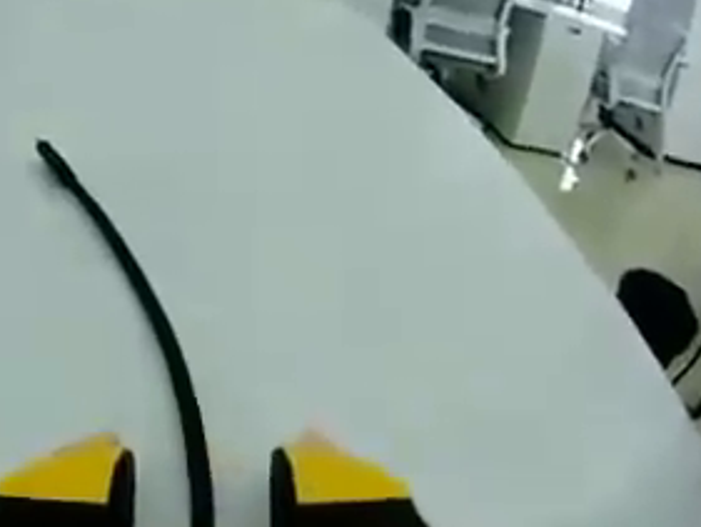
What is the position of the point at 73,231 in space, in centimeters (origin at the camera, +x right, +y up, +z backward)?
(-11.0, 1.1, -18.9)

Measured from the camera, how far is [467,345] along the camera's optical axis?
191 millimetres

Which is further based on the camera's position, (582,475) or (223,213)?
(223,213)

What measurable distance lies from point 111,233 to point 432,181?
0.598 feet

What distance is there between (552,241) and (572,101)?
269.7cm

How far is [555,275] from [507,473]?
121 mm

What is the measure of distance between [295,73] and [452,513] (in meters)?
0.369

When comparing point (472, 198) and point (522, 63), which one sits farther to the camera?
point (522, 63)

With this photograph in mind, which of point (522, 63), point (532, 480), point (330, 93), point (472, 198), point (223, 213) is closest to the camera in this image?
point (532, 480)

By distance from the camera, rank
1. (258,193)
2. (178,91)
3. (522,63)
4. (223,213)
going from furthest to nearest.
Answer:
(522,63), (178,91), (258,193), (223,213)

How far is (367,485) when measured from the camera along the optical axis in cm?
9.6

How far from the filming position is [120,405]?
5.28 inches

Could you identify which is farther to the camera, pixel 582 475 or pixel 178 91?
pixel 178 91

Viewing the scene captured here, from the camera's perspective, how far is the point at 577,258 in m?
0.263

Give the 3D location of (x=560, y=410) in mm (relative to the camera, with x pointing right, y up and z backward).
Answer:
(77, -53, -173)

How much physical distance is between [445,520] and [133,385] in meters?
0.097

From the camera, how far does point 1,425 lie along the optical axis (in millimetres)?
114

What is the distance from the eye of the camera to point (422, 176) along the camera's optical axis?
300 mm

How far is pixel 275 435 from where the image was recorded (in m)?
0.141

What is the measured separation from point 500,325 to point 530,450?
0.195 feet

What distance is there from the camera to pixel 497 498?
0.460 feet

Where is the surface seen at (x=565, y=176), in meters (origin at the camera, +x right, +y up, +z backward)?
(1.188, 0.420, -2.670)

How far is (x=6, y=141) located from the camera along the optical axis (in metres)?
0.232
